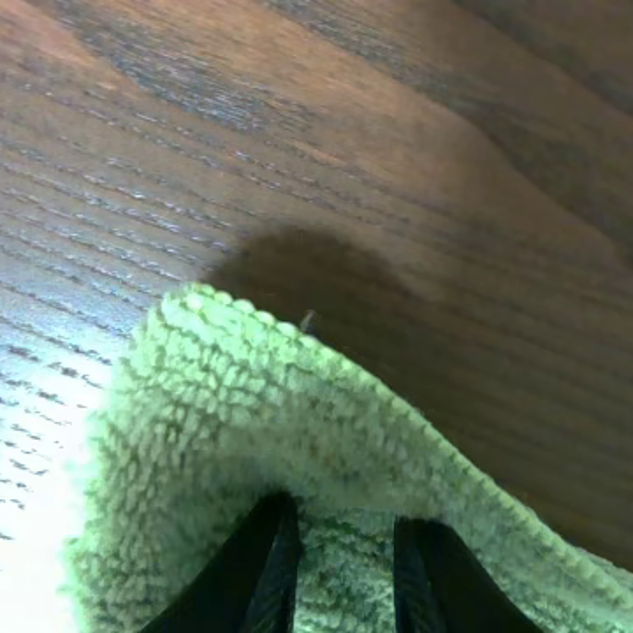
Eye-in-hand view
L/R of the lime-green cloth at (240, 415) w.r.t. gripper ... Left.
